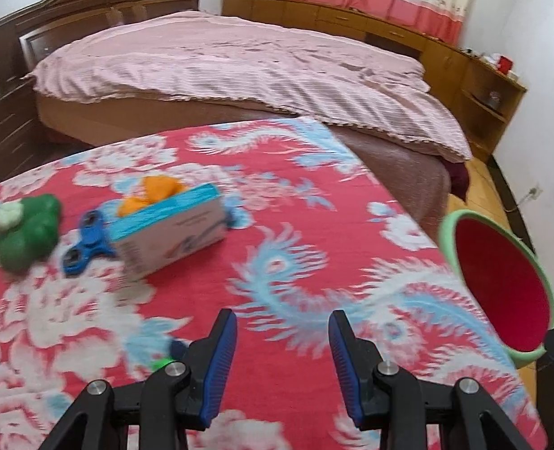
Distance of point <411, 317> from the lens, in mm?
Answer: 200 mm
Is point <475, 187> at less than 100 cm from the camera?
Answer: No
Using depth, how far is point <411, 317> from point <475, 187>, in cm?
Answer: 184.2 cm
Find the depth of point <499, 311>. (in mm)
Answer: 364 mm
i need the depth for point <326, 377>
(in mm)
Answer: 163 mm
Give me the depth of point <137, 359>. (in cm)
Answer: 15.4 cm
